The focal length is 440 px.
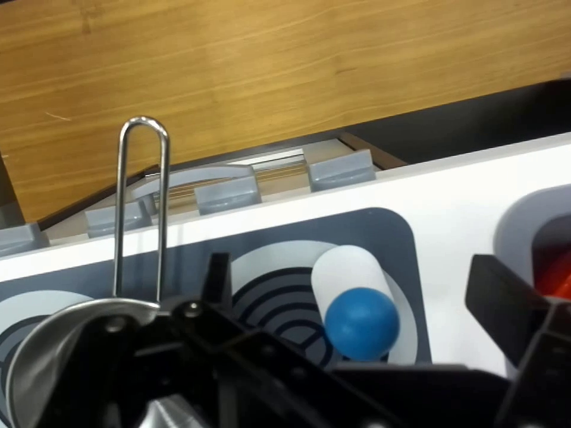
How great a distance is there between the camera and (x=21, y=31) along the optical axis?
2.166ft

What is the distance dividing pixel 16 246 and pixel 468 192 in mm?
251

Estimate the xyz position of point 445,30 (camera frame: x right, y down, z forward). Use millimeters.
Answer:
(230, -265, 641)

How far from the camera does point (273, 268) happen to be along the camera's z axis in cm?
21.2

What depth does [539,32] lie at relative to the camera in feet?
2.092

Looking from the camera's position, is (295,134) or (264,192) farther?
(295,134)

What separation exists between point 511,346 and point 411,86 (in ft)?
1.930

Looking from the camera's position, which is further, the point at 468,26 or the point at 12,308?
the point at 468,26

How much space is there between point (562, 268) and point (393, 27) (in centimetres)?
50.1

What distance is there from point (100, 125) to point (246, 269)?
1.901ft

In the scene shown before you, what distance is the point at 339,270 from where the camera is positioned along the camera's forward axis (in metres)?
0.191

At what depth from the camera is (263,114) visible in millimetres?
679

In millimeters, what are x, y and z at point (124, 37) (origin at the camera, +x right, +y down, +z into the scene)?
(-245, -268, 657)

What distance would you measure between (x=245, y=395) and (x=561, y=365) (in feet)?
0.213

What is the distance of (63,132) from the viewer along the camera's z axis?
0.697 m

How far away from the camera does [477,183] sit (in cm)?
19.7

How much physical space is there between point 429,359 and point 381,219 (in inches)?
3.21

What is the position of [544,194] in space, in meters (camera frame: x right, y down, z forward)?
(0.114, -0.009, 0.197)

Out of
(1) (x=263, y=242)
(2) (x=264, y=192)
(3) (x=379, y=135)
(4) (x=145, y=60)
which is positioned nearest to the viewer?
(1) (x=263, y=242)

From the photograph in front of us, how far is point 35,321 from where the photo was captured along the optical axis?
220mm

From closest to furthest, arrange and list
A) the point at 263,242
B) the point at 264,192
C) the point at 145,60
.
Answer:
the point at 263,242
the point at 264,192
the point at 145,60

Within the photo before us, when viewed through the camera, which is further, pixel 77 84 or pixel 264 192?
pixel 77 84

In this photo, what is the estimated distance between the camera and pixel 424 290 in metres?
0.215
